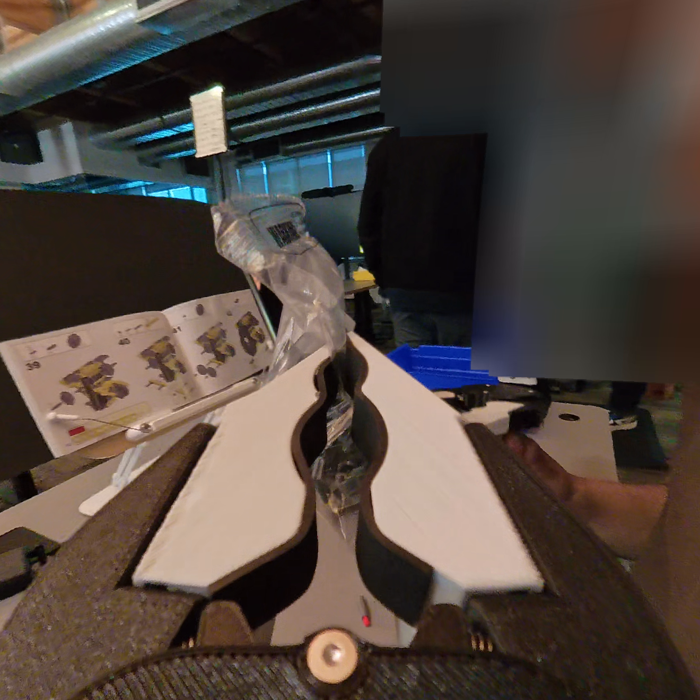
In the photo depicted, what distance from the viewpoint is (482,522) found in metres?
0.072

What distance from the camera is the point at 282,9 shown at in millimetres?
4372

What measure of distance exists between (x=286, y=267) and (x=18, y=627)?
10.2cm

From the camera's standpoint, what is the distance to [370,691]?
46 millimetres

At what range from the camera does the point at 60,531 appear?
0.523 m

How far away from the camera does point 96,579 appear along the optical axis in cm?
6.0

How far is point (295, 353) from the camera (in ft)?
0.434

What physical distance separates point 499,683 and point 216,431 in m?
0.068

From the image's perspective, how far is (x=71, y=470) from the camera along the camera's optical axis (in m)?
2.249

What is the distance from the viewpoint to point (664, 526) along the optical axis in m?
0.331

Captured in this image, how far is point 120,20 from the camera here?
10.608 ft

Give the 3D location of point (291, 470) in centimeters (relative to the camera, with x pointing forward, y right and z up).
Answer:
(8.2, -1.2, -2.4)

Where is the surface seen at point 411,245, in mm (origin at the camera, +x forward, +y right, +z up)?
(1365, 186, 313)

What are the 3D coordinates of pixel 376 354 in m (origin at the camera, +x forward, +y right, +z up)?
(0.122, 0.007, -0.002)
